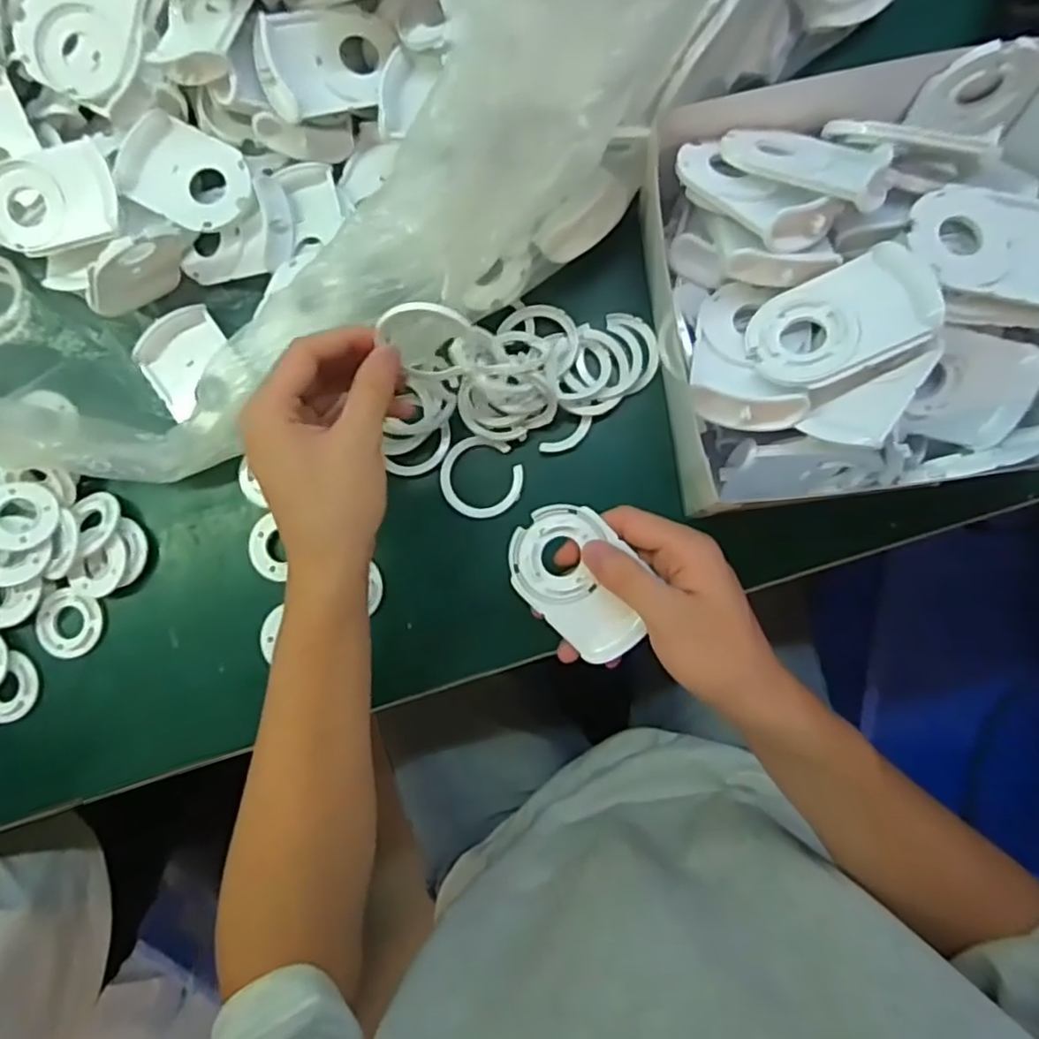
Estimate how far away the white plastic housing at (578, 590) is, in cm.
35.4
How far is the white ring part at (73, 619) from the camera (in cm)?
44.2
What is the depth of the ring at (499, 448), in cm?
42.3
